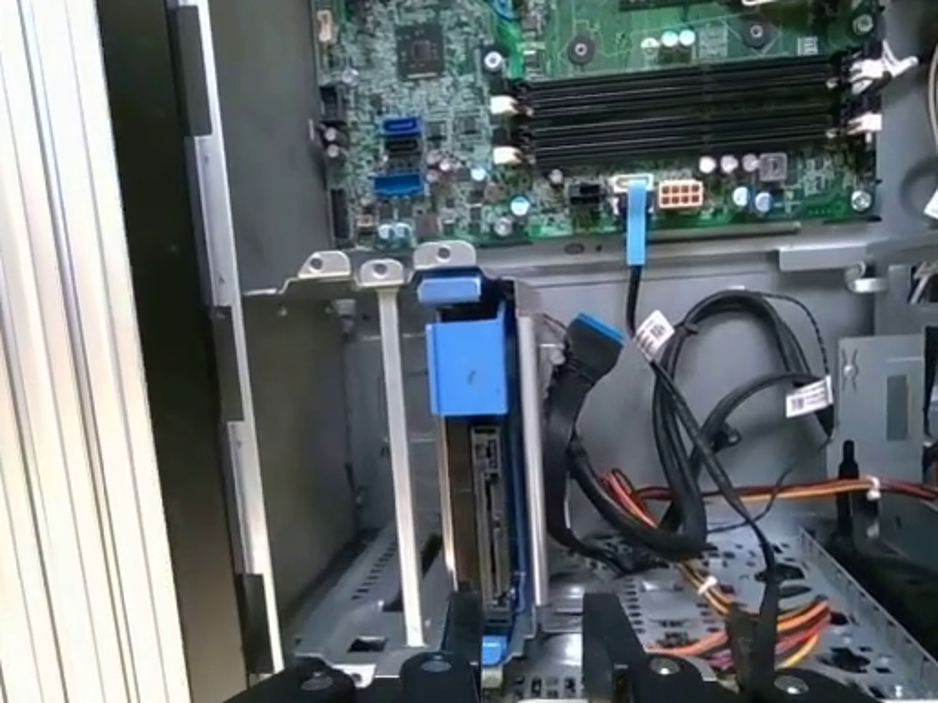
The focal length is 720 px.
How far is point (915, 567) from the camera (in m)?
0.249
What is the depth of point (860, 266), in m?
0.318
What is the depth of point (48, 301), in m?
0.382
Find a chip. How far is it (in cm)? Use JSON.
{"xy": [419, 42], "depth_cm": 32.2}
